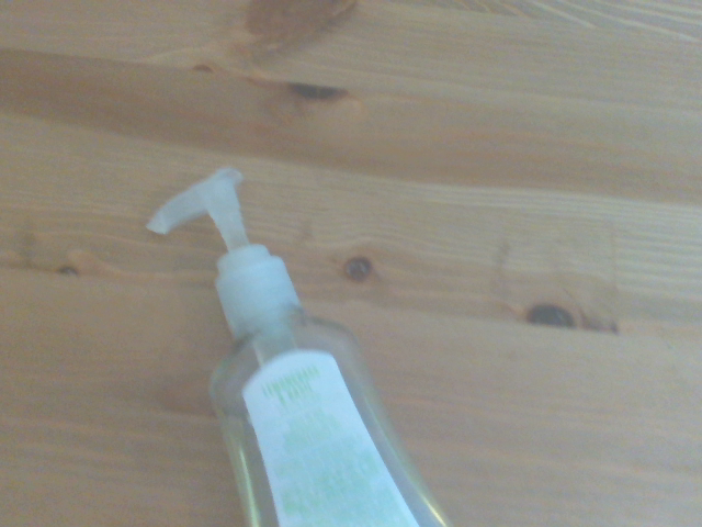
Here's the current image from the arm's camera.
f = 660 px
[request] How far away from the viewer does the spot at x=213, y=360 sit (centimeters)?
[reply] Looks like 24.1cm.
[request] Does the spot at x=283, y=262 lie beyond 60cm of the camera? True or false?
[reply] False
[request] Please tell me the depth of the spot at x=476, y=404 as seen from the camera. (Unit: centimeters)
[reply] The spot at x=476, y=404 sits about 24.3cm away.
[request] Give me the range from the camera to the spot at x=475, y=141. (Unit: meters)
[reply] It's 0.274m away.
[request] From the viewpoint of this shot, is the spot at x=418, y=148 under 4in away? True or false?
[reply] False
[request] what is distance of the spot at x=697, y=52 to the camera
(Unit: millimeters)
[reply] The depth is 294mm.
